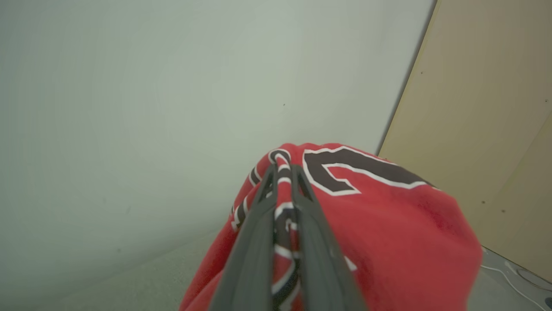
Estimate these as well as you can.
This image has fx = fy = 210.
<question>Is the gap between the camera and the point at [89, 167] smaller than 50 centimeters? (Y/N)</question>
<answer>Y</answer>
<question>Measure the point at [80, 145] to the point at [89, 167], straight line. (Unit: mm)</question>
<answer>42 millimeters</answer>
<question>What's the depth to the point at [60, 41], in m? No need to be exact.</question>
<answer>0.26 meters</answer>
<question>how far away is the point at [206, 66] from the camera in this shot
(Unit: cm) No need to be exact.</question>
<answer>42 centimeters</answer>
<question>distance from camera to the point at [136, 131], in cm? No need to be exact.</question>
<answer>38 centimeters</answer>
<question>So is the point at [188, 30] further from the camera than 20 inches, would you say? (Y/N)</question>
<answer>N</answer>
